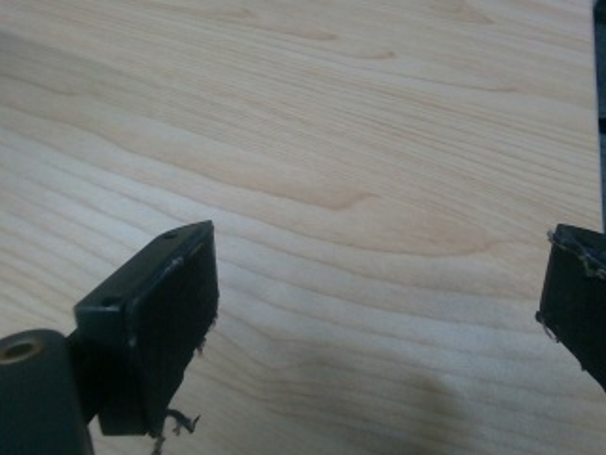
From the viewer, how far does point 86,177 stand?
0.159 metres

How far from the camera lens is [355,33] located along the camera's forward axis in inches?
8.77

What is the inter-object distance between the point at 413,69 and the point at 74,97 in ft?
0.518

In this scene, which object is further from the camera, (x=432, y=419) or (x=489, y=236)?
(x=489, y=236)

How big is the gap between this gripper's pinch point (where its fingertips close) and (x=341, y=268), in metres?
0.030

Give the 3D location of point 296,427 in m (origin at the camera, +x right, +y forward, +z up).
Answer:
(-0.002, 0.111, -0.054)

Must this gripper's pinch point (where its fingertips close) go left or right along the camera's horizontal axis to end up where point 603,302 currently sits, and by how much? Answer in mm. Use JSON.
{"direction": "right", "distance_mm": 38}

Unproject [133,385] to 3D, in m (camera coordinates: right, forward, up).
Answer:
(-0.027, 0.068, -0.025)

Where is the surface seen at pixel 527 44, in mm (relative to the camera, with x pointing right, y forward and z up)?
(130, 227, 106)

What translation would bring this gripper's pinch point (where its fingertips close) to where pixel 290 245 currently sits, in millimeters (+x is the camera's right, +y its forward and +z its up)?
(-23, 33, 0)

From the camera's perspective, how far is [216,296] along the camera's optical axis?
3.91 inches

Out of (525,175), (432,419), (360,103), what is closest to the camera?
(432,419)

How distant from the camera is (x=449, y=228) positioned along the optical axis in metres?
0.151

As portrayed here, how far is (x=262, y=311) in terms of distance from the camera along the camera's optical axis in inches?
5.13

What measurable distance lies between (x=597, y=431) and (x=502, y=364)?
0.100 ft

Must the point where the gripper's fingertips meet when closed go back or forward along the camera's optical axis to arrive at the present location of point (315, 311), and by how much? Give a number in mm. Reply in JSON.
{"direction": "forward", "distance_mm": 19}

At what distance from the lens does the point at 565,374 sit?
0.395ft

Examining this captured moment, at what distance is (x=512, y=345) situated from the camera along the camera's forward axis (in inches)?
4.93

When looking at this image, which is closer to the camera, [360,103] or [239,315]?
[239,315]

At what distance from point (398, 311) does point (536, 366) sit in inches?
1.79

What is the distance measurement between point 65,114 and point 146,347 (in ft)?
0.480

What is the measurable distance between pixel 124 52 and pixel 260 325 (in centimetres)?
15.5

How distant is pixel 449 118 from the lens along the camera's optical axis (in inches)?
7.35

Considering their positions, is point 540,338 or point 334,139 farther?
point 334,139

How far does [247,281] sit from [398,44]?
15.9cm

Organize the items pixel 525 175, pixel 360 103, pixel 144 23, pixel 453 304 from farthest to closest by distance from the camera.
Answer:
pixel 144 23, pixel 360 103, pixel 525 175, pixel 453 304

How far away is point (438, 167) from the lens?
168mm
